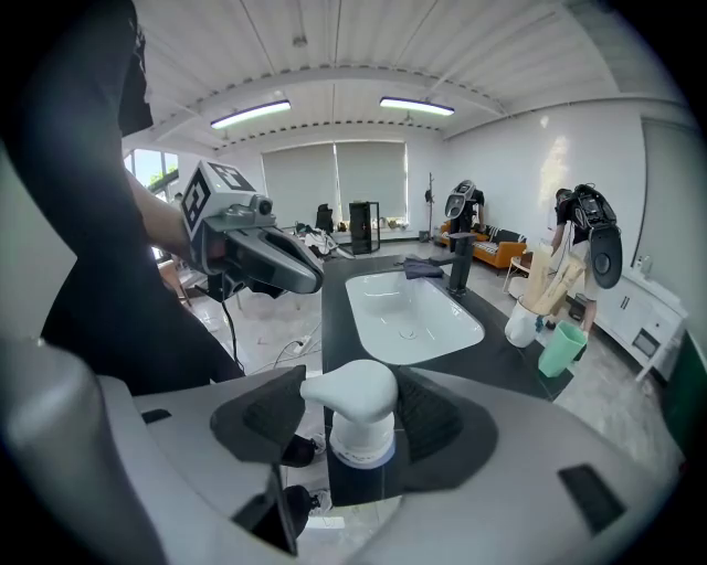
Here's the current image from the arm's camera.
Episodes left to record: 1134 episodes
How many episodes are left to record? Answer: There are 1134 episodes left to record.
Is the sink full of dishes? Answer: No, the sink has no dishes in it.
Along the viewing direction, how far away is the point at (351,398)? Answer: Approximately 0.09 m.
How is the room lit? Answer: Brightly, with ceiling lights and daylight.
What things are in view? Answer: In view are a white sink in a black counter, a dark faucet, a folded dark cloth, a green cup, a white holder with wooden utensils, a white pump-topped bottle, grippers, people and an orange sofa.
